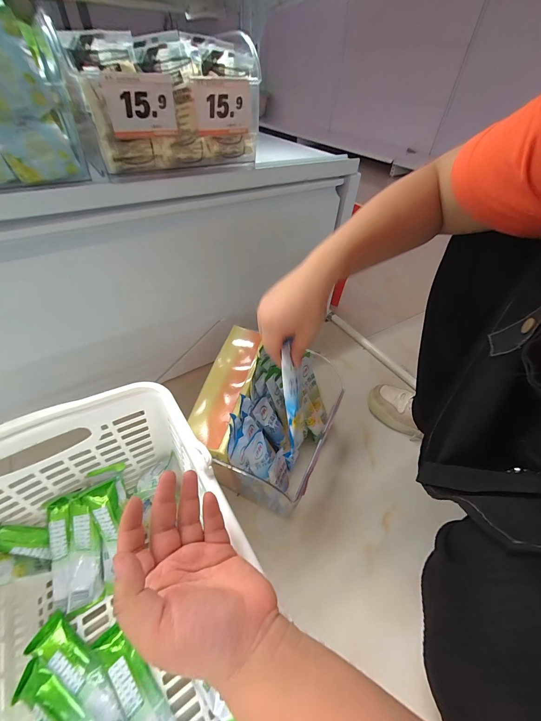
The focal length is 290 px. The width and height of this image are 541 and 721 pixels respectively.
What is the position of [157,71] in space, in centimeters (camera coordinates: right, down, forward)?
(-13.7, -35.2, 34.7)

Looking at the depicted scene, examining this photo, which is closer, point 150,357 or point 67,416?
point 67,416

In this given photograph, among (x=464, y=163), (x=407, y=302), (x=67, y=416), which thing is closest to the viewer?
(x=464, y=163)

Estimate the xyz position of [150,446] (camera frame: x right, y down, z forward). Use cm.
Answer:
(-17.0, 12.3, 40.5)

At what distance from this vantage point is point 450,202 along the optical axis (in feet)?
1.014

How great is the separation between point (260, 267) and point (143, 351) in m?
0.289

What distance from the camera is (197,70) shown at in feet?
1.304

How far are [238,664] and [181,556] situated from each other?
0.077 m

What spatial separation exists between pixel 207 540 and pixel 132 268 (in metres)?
0.420

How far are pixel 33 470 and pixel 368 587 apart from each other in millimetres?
467

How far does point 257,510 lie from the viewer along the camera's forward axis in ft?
1.571

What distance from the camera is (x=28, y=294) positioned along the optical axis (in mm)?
412

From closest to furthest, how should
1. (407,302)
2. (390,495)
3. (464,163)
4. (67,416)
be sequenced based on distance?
(464,163)
(67,416)
(390,495)
(407,302)

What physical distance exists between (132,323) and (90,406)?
231 millimetres

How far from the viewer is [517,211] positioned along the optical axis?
0.806ft

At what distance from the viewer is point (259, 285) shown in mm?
601

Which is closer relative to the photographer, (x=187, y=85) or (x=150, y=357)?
(x=187, y=85)

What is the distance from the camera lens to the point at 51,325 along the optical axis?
1.490ft

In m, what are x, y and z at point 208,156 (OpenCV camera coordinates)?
(-0.093, -0.305, 0.426)

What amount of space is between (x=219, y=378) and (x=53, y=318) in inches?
10.87

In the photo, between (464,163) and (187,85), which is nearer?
(464,163)

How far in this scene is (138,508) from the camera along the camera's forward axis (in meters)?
0.214

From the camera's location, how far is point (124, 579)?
0.161m
